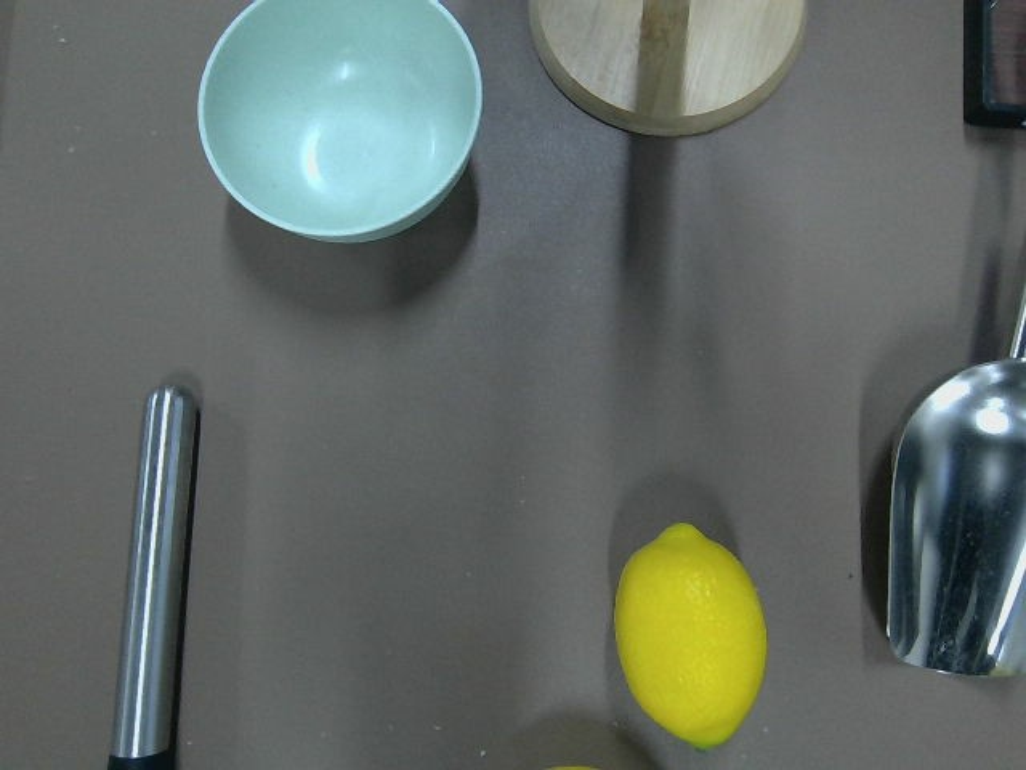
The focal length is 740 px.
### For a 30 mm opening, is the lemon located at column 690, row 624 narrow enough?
no

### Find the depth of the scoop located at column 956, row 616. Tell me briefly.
Estimated at 350 mm.

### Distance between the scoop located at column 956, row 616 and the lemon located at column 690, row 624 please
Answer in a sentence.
The distance is about 147 mm.

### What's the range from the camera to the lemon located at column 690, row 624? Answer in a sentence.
Its depth is about 302 mm.

